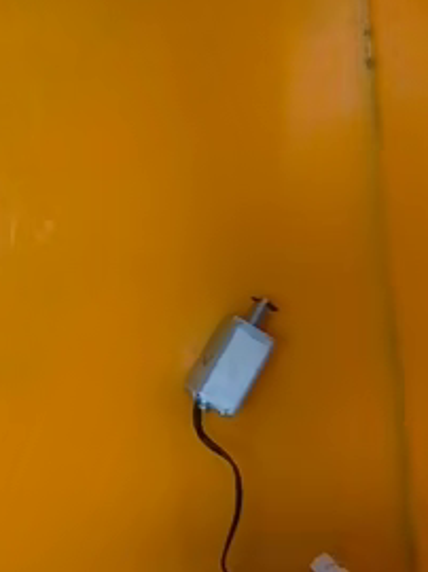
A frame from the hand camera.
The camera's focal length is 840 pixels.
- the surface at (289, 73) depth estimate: 7.9 inches.
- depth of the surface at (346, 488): 8.4 inches.
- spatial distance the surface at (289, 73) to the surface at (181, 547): 4.5 inches.
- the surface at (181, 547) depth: 8.0 inches.
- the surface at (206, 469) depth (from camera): 8.0 inches.
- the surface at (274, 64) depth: 7.9 inches.
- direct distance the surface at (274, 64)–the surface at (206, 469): 3.8 inches.
